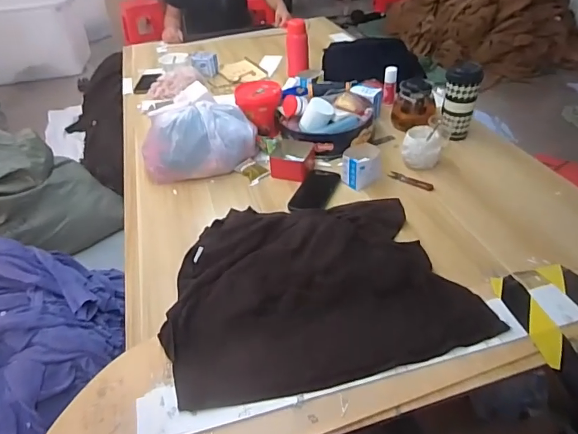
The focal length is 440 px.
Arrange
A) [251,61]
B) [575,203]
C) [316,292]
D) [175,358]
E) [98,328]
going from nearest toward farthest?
[175,358], [316,292], [575,203], [98,328], [251,61]

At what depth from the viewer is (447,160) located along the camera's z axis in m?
1.102

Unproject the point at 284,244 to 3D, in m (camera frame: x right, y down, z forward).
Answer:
(-0.008, 0.052, 0.826)

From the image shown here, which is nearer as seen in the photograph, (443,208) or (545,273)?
(545,273)

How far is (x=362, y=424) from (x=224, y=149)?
28.24 inches

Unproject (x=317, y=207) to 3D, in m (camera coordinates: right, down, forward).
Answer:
(0.064, -0.021, 0.996)

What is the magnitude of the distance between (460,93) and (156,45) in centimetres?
152.3

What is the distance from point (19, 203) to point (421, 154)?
1.596m

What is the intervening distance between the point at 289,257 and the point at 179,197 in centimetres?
40.0

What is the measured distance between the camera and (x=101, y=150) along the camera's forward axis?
8.148 ft

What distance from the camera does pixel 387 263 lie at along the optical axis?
0.776 metres

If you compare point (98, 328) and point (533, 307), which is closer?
point (533, 307)

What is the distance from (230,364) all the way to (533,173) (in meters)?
0.849

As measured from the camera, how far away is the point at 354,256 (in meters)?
0.786

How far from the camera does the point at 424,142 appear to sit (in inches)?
42.12

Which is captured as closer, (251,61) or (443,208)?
(443,208)

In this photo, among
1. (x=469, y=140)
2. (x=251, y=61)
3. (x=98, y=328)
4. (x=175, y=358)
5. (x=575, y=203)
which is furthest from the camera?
(x=251, y=61)

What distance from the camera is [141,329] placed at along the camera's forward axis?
768mm

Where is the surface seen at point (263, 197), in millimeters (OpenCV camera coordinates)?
(-62, -48, 1065)

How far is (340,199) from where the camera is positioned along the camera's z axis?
1023mm

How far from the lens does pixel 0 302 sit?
1288mm

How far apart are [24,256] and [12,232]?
0.543m

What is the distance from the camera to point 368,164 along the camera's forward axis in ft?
3.434
